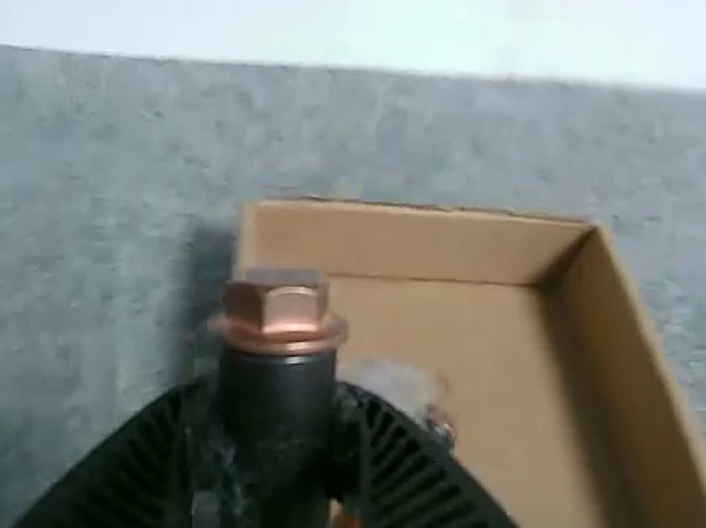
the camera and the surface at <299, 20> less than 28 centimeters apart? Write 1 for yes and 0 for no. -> 0
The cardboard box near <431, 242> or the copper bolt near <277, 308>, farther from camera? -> It would be the cardboard box.
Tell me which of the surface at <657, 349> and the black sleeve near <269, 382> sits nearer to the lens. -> Going with the black sleeve near <269, 382>.
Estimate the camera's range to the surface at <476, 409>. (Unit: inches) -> It's 11.5 inches away.
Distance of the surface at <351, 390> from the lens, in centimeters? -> Estimated at 12.6 centimeters.
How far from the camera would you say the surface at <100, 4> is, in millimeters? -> Close to 418 millimeters.
